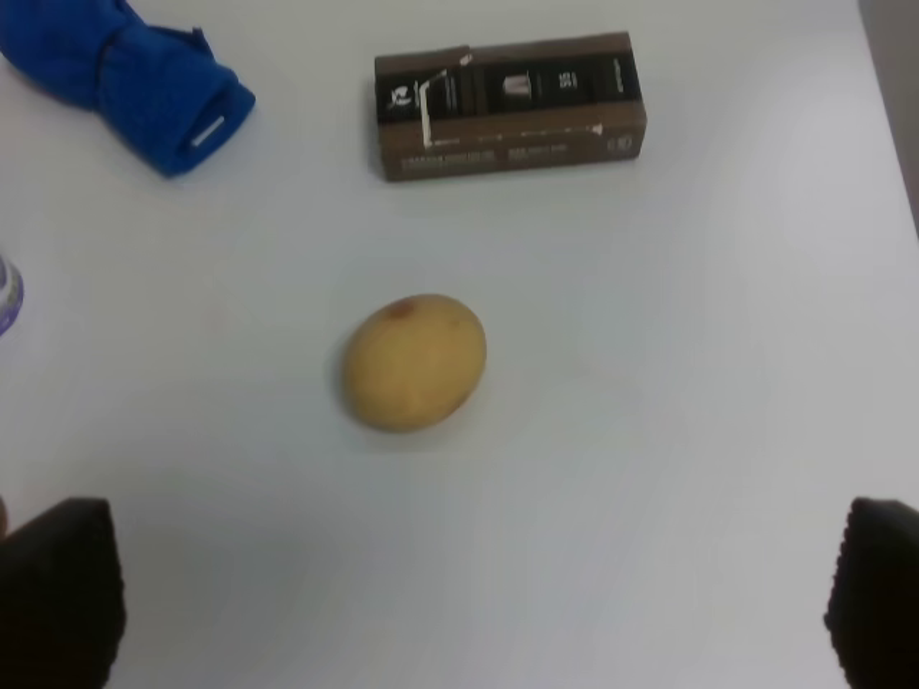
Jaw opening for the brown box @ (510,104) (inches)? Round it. 3 in.
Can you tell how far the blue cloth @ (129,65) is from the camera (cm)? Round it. 48 cm.
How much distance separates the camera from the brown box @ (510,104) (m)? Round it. 0.47 m.
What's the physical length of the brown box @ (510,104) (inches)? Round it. 6 in.
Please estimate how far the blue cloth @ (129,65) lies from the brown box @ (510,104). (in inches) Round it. 8 in.
